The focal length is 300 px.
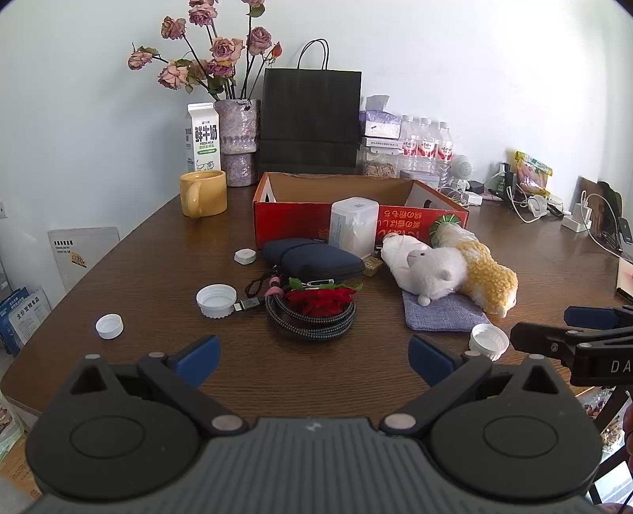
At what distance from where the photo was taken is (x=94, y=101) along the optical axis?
0.678 metres

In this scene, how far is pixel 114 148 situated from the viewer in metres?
0.766

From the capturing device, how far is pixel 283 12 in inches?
24.33

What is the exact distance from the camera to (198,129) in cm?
62.1

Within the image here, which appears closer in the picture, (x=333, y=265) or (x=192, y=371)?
(x=192, y=371)

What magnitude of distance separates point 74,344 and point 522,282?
0.578 m

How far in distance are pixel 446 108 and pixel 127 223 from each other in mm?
1138

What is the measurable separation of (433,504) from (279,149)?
0.772 m

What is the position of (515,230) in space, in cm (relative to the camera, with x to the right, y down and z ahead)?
(47.4, -7.8, 57.7)

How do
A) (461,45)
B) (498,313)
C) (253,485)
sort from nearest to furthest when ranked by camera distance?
(253,485), (498,313), (461,45)

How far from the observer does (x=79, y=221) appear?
0.869 metres

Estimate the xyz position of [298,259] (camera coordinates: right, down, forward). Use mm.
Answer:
(-16, -4, 301)

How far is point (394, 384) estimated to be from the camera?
214 mm

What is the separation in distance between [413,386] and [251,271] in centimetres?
23.5

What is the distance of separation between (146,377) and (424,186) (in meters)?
0.594

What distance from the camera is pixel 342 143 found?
2.344ft

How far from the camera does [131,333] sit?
0.805ft

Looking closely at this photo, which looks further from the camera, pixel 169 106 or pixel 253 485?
pixel 169 106

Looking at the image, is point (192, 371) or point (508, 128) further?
point (508, 128)

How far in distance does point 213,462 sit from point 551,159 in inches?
52.18

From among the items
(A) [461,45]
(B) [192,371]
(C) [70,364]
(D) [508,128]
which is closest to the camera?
(B) [192,371]

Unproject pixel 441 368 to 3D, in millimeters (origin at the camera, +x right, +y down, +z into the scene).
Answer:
(48, 39, 99)

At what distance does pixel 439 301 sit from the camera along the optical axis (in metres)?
0.303
